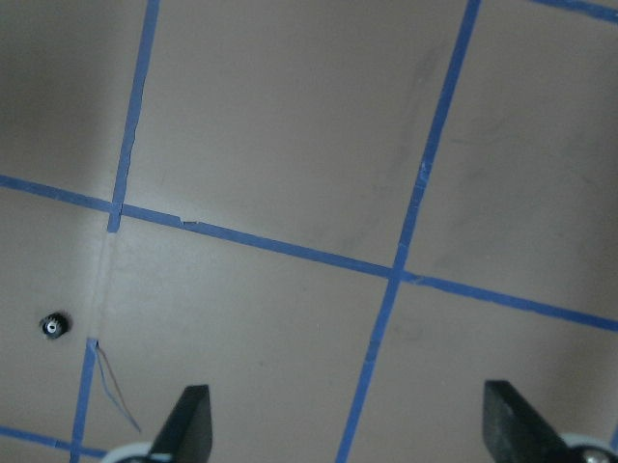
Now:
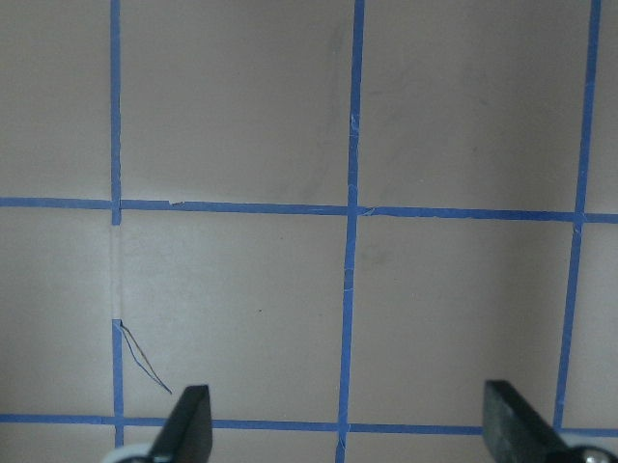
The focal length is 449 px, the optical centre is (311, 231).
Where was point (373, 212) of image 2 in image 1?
[420, 281]
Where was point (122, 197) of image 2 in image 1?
[125, 201]
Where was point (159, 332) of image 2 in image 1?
[140, 363]
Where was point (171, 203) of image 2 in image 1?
[182, 220]
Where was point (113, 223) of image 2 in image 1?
[109, 229]
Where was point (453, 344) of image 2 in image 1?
[475, 447]
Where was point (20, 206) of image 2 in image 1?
[1, 186]
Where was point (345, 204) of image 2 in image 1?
[389, 264]
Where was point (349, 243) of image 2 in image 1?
[383, 311]
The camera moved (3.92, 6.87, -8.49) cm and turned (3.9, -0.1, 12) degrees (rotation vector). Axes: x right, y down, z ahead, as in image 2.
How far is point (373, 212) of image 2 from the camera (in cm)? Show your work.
In image 1: (420, 281)
Lens distortion: small
With the camera's turn undone = (420, 281) rotated by (-3.9, 0.1, -12) degrees = (433, 288)
Disparity in y = 288 - 212 = 76 px
Pixels from centre = 288 - 231 = 57 px
Depth = (focal length * move down - pixels from centre * move ahead) / disparity = (449 * 6.87 - 57 * (-8.49)) / 76 = (3084.63 - (-483.93)) / 76 = 3568.56 / 76 = 47.0 cm
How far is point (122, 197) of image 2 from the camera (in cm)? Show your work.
In image 1: (125, 201)
Lens distortion: small
With the camera's turn undone = (125, 201) rotated by (-3.9, 0.1, -12) degrees = (127, 271)
Disparity in y = 271 - 197 = 74 px
Pixels from centre = 271 - 231 = 40 px
Depth = (focal length * move down - pixels from centre * move ahead) / disparity = (449 * 6.87 - 40 * (-8.49)) / 74 = (3084.63 - (-339.6)) / 74 = 3424.23 / 74 = 46.3 cm
